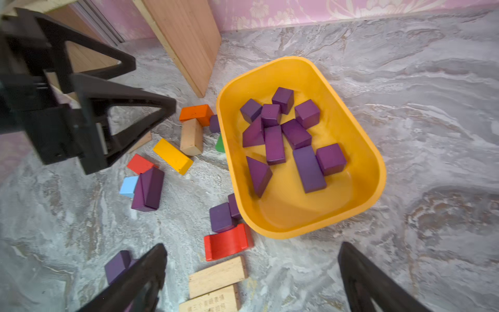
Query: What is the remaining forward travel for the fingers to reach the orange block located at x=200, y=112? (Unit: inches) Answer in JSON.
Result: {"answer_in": 10.8}
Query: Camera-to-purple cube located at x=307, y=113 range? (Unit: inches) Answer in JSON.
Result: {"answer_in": 10.7}
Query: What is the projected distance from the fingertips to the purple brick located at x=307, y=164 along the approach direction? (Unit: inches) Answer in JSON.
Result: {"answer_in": 6.2}
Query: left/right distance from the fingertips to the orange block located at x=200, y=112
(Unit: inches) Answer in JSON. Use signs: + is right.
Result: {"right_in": -3.9}
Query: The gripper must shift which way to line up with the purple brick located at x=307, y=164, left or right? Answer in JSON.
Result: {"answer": "right"}
